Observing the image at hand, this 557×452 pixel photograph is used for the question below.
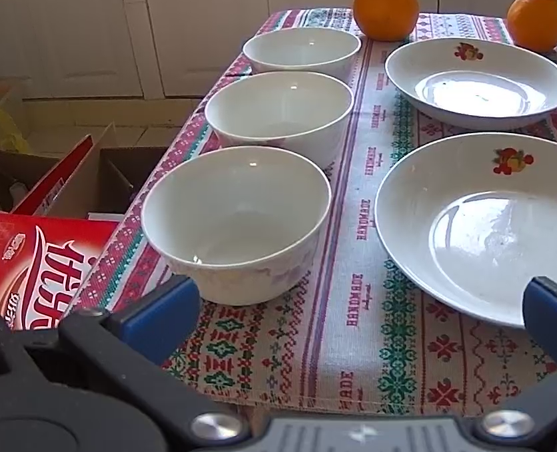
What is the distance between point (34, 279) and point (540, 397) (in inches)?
22.08

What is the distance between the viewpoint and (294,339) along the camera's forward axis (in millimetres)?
268

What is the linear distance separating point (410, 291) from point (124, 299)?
0.573 ft

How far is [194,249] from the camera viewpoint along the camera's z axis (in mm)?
304

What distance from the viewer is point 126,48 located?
144.2 centimetres

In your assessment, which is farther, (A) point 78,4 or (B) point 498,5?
(A) point 78,4

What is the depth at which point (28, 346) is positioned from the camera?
8.9 centimetres

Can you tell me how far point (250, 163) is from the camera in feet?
1.05

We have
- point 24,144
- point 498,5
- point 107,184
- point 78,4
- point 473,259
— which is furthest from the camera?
point 78,4

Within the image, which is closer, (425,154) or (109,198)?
(425,154)

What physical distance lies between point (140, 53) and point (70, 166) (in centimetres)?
73.9

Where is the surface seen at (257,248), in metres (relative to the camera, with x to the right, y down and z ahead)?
(-0.013, 0.014, 0.312)

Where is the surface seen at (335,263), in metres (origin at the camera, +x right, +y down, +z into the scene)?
(0.035, 0.024, 0.311)

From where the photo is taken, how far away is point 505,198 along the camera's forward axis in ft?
1.07

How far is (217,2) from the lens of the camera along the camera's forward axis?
128.2 cm

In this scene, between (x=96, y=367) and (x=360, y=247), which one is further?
(x=360, y=247)

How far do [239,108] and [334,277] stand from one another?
0.546 feet

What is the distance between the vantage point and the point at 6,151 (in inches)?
36.47

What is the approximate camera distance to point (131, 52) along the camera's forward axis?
4.759ft

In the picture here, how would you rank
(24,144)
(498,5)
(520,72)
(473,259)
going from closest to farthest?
(473,259) < (520,72) < (498,5) < (24,144)

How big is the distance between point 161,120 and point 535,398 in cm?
162.4

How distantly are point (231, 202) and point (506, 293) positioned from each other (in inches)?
7.06

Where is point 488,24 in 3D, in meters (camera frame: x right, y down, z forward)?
(0.290, -0.281, 0.609)
